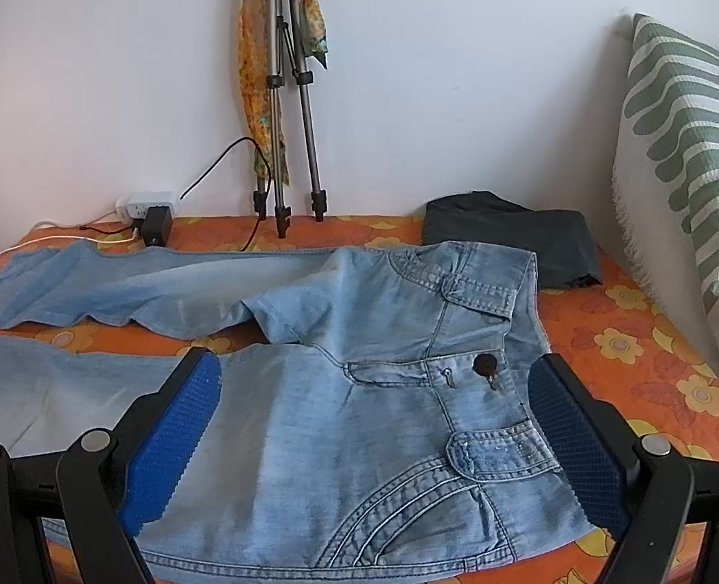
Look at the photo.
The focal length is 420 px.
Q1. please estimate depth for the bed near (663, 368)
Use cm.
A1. Close to 39.0 cm.

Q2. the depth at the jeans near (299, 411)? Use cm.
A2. I'd estimate 34.6 cm.

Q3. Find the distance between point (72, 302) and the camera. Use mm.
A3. The camera is 484 mm from point (72, 302).

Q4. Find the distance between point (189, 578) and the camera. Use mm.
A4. Roughly 222 mm from the viewpoint.

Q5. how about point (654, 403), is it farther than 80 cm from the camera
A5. No

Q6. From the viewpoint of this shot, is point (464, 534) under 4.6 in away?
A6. No

